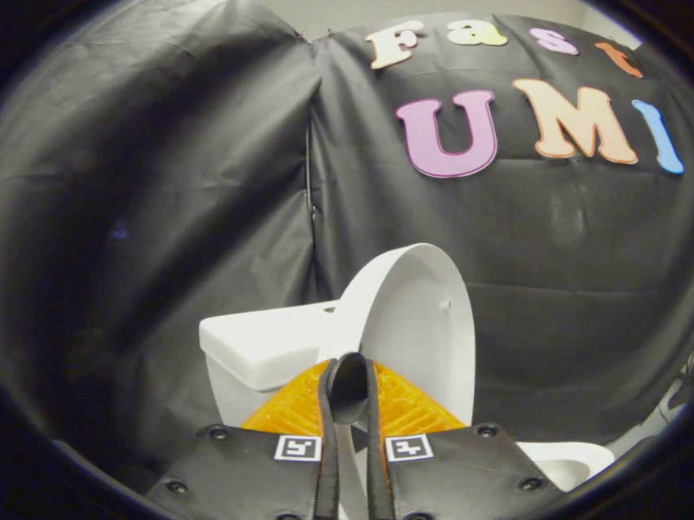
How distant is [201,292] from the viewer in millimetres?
526

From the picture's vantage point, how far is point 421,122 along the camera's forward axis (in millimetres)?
712

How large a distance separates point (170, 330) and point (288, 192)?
535 millimetres

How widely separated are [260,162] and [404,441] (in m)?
0.761

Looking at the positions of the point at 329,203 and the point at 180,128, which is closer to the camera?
the point at 180,128

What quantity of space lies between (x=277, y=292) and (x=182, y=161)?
0.439m

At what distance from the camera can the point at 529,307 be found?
579 mm

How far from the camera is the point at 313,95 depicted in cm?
88.0

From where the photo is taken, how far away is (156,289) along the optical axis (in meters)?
0.453

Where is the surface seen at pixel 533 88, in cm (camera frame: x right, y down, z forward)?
(53.7, -57.9, 47.2)

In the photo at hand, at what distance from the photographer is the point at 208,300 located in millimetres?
531

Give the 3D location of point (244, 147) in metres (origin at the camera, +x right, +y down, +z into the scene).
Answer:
(-0.285, -0.353, 0.638)

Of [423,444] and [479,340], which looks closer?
[423,444]

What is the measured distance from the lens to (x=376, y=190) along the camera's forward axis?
82.9 cm

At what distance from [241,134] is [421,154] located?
1.743 feet

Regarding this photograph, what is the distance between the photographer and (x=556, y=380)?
51.3 centimetres

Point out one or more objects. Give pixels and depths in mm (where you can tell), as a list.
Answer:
- toilet lid (421,326)
- black cloth wall (155,199): 467 mm
- tank (254,347)

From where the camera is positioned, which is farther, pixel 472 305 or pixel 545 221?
pixel 472 305
